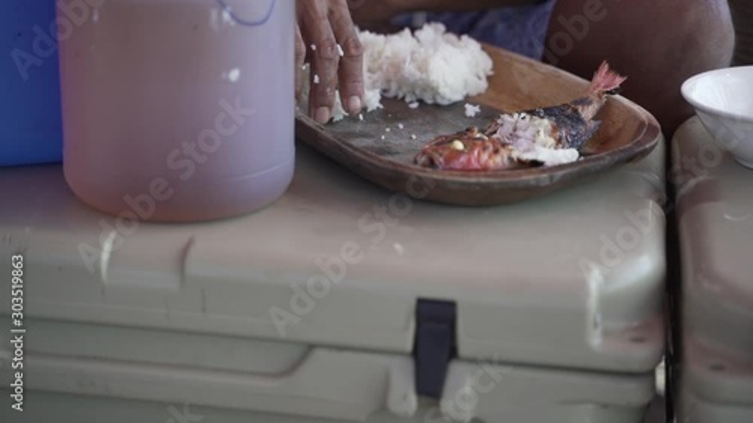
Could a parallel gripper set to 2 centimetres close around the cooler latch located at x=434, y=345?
no

